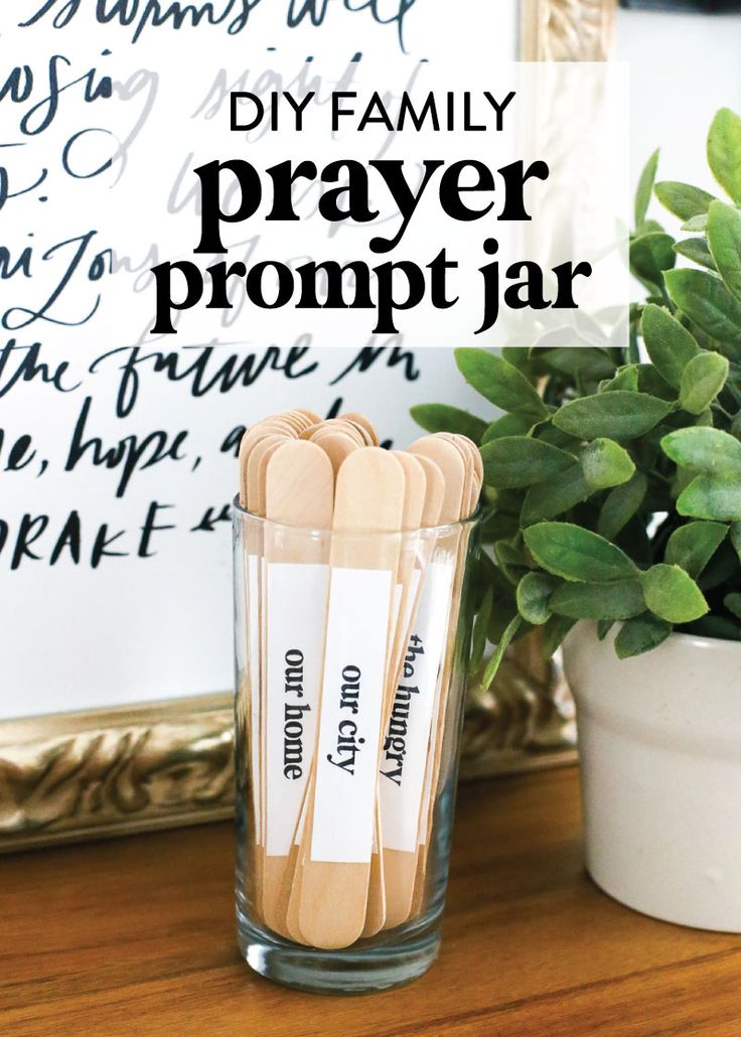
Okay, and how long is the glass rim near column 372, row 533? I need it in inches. 2.9 inches
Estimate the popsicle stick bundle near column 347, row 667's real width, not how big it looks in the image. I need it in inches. 2.4 inches
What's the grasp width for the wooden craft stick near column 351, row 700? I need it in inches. 0.7 inches
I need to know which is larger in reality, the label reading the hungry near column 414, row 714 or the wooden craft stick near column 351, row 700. The wooden craft stick
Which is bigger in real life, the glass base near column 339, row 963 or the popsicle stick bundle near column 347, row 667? The popsicle stick bundle
